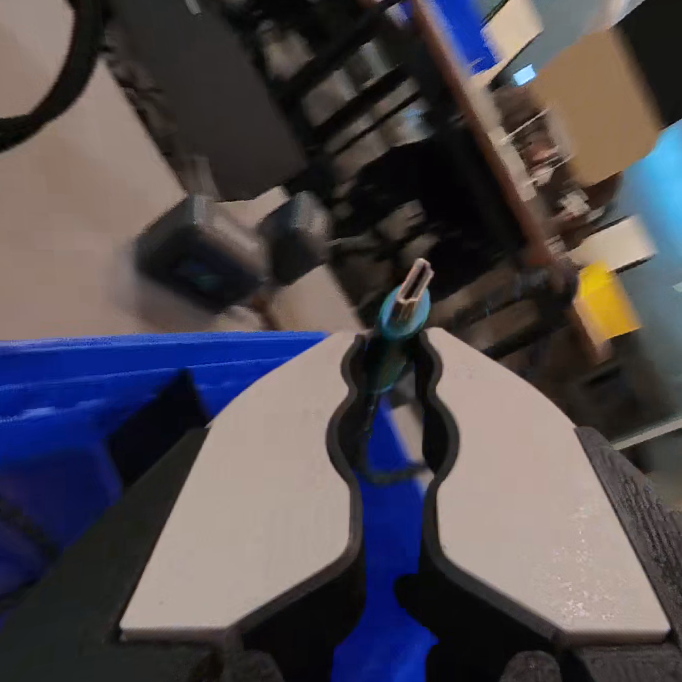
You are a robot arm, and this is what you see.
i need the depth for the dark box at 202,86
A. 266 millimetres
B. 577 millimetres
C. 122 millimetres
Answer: B. 577 millimetres
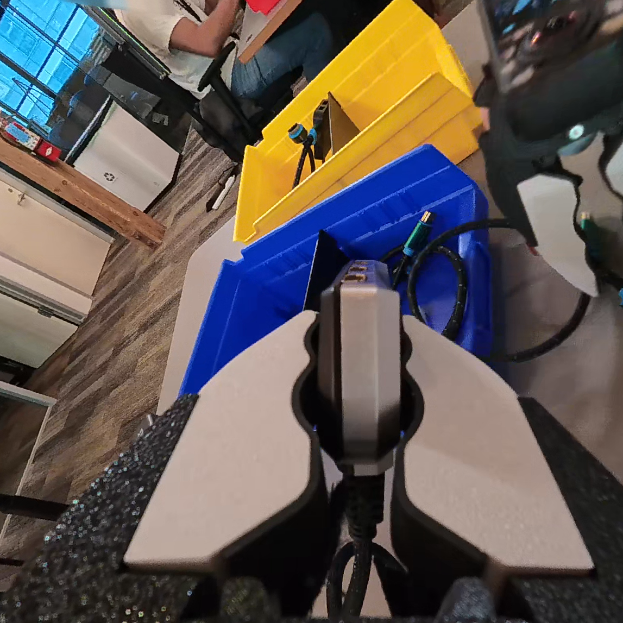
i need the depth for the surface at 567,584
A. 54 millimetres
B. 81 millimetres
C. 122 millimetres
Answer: A. 54 millimetres
